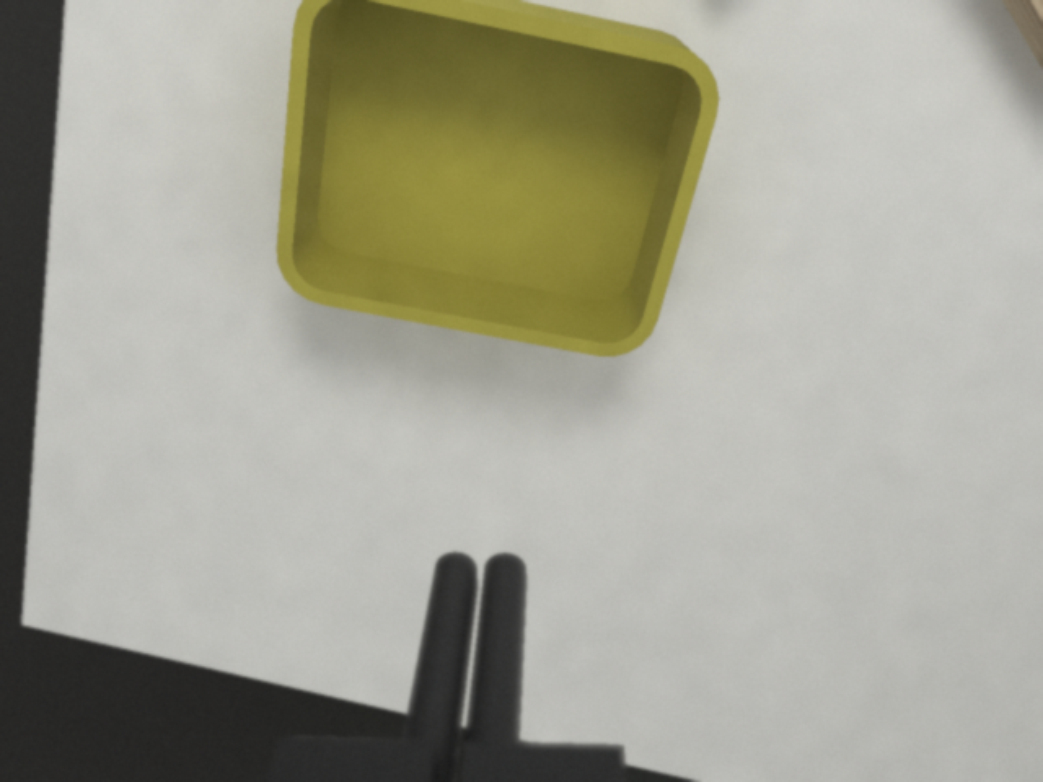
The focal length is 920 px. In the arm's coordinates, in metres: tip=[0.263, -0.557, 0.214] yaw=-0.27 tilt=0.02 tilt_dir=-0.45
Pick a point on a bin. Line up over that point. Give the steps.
Bin: pixel (491, 166)
Where the gripper would land: (518, 139)
Offset right in the image ≈ -0.011 m
Offset up in the image ≈ -0.011 m
Image right, in the arm's axes = (cos(yaw), sin(yaw)) = (cos(-0.27), sin(-0.27)) = (0.964, -0.267)
Image up, in the arm's axes = (-sin(yaw), cos(yaw)) = (0.267, 0.964)
Move = offset right × image right + offset up × image up = -0.011 × (0.964, -0.267) + (-0.011) × (0.267, 0.964) = (-0.014, -0.008) m
Goal = tip + move = (0.263, -0.557) + (-0.014, -0.008) = (0.249, -0.565) m
Distance to move = √((-0.014)² + (-0.008)²) = 0.016 m
Lined up before moving (within 0.02 m)? 0.016 < 0.02, so yes
